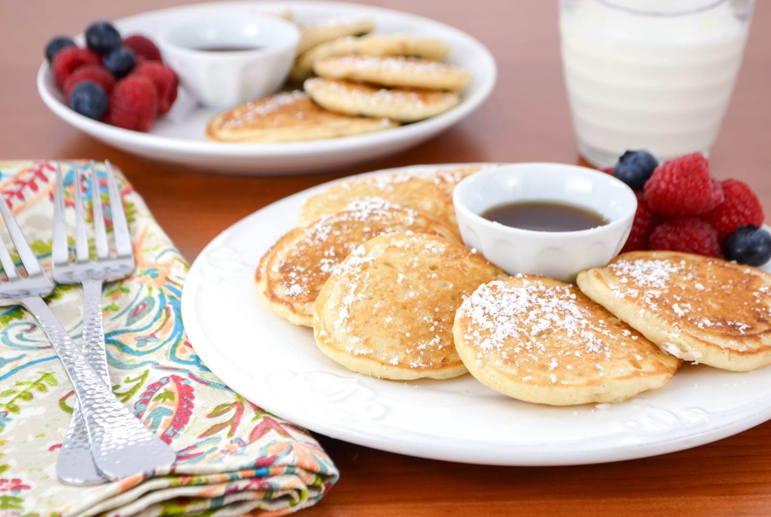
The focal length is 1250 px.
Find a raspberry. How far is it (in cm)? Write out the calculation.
Position in the image: (683, 187)
Edge pixels: (645, 192), (719, 183)
Span in the image = sqrt((719 - 645)^2 + (192 - 183)^2) = 75 px
True span ≈ 2.8 cm
Distance from the camera = focal length * true span / span in the image = 1250 * 2.8 / 75 = 46.7 cm
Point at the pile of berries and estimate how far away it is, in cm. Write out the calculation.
Position in the image: (113, 77)
Edge pixels: (46, 46), (172, 103)
Span in the image = sqrt((172 - 46)^2 + (103 - 46)^2) = 138 px
True span ≈ 7.0 cm
Distance from the camera = focal length * true span / span in the image = 1250 * 7.0 / 138 = 63.4 cm
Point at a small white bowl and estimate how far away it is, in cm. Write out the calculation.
Position in the image: (545, 244)
Edge pixels: (456, 213), (631, 222)
Span in the image = sqrt((631 - 456)^2 + (222 - 213)^2) = 175 px
True span ≈ 6.5 cm
Distance from the camera = focal length * true span / span in the image = 1250 * 6.5 / 175 = 46.4 cm
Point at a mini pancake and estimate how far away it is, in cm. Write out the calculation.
Position in the image: (553, 344)
Edge pixels: (455, 318), (672, 375)
Span in the image = sqrt((672 - 455)^2 + (375 - 318)^2) = 224 px
True span ≈ 7.2 cm
Distance from the camera = focal length * true span / span in the image = 1250 * 7.2 / 224 = 40.2 cm
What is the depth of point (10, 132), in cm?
66.1
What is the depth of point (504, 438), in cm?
38.1
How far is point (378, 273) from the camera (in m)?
0.436
